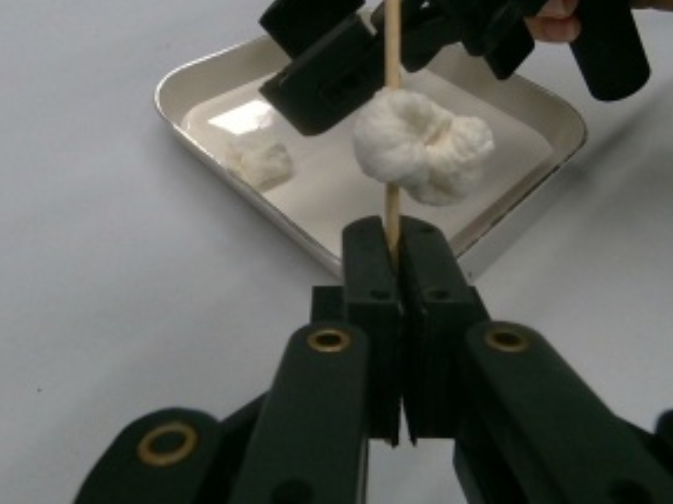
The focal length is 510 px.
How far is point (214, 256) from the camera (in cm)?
18.1
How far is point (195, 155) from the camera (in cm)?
21.5
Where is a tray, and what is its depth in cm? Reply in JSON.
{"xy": [327, 198], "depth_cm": 20.3}
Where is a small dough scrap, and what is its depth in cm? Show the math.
Location: (256, 158)
Edge pixels: (236, 136), (281, 181)
Span in pixels = sqrt((281 - 236)^2 + (181 - 136)^2) = 64 px
Physical span ≈ 2.6 cm
Distance = focal length * physical span / span in pixels = 510 * 2.6 / 64 = 20.7 cm
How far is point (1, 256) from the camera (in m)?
0.174
